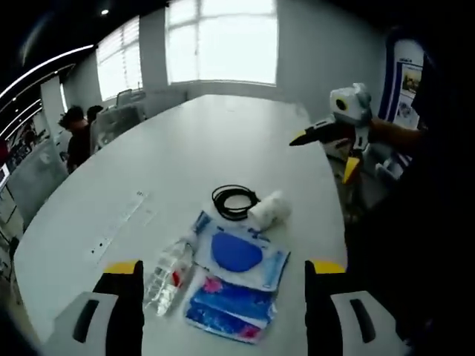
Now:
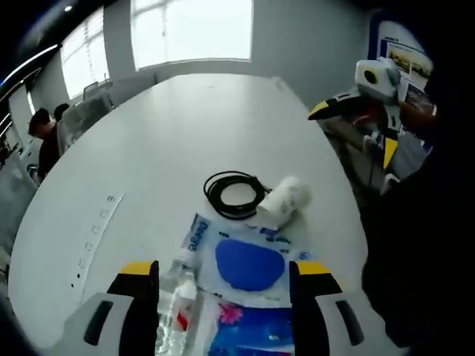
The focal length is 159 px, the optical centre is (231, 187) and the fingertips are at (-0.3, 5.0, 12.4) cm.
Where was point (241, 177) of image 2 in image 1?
[242, 190]
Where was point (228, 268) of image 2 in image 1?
[219, 252]
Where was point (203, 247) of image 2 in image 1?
[203, 236]
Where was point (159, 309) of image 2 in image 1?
[160, 265]
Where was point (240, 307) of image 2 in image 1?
[221, 281]
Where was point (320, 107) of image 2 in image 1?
[299, 134]
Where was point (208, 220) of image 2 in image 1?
[211, 217]
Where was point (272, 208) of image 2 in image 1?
[257, 213]
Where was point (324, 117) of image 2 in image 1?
[304, 143]
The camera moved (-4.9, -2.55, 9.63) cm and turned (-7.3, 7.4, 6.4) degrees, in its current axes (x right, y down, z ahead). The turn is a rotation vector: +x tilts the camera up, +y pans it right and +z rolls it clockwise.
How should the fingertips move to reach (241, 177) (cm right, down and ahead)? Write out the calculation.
In image 1: (242, 190)
Lens distortion: small
Without the rotation = (242, 190) rotated by (7.3, -7.4, -6.4) degrees = (221, 170)
Disparity in x = 221 − 241 = -20 px
Pixels from centre = 221 − 231 = -10 px
Depth = (focal length × move right − pixels from centre × move ahead) ÷ disparity = (159 × (-4.9) − (-10) × 9.63) ÷ (-20) = (-779.1 − (-96.3)) ÷ (-20) = -682.8 ÷ (-20) = 34.1 cm
Right of the camera = (x − centre x) × depth ÷ focal length = (241 − 231) × 34.1 ÷ 159 = 2.1 cm
Down from the camera = (y − centre y) × depth ÷ focal length = (177 − 187) × 34.1 ÷ 159 = -2.1 cm
From the fingertips = (right, down, depth) − fingertips = (2.1, -2.1, 34.1) − (-0.3, 5.0, 12.4) = (2.4, -7.1, 21.7) cm
Between the fingers? no
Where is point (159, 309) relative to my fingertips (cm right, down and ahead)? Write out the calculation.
In image 1: (160, 265)
Lens distortion: too large to triangulate
Depth ≈ 13.6 cm
Right of the camera ≈ -8.9 cm
Down from the camera ≈ 15.0 cm
From the fingertips = (right, down, depth) − fingertips = (-8.9, 15.0, 13.6) − (-0.3, 5.0, 12.4) = (-8.6, 10.0, 1.2) cm
Between the fingers? no
